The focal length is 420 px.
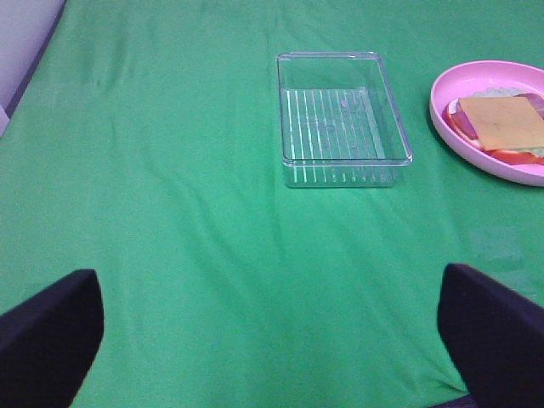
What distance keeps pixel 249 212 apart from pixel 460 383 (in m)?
0.24

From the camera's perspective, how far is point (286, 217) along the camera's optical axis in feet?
1.42

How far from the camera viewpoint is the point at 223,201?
44.3cm

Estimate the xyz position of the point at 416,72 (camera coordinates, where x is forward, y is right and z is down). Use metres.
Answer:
(0.599, 0.207, -0.160)

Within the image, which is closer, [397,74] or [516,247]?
[516,247]

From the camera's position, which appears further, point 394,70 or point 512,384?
point 394,70

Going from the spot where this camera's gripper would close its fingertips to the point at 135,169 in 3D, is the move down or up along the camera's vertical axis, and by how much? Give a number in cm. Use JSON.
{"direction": "up", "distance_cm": 4.9}

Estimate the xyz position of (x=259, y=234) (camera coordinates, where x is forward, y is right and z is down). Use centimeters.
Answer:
(41.9, -1.1, 4.9)

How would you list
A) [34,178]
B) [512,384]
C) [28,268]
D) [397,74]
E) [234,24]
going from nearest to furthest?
[512,384]
[28,268]
[34,178]
[397,74]
[234,24]

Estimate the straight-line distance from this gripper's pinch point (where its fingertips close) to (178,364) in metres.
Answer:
0.26

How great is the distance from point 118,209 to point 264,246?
157 millimetres

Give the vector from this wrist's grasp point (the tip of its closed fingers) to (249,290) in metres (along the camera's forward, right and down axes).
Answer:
(0.260, -0.019, 0.063)

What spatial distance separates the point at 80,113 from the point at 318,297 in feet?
1.21

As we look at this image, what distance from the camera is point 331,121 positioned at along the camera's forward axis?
0.53 metres

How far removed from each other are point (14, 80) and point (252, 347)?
1.564ft

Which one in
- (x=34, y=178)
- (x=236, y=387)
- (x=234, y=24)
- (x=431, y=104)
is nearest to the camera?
(x=236, y=387)

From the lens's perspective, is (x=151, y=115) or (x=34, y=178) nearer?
(x=34, y=178)

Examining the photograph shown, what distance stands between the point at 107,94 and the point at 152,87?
58 millimetres

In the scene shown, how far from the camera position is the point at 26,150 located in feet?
1.58

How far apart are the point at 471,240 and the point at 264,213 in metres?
0.21

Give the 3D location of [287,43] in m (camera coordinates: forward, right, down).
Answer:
(0.638, 0.026, -0.215)

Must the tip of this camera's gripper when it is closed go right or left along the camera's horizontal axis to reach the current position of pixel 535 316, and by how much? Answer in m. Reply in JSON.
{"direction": "right", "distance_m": 0.055}

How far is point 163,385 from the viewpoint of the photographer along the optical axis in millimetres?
329

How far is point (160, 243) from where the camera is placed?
1.342 feet

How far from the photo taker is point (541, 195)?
46.3 cm

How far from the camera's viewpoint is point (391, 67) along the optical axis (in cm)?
60.6

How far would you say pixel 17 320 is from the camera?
8.8 cm
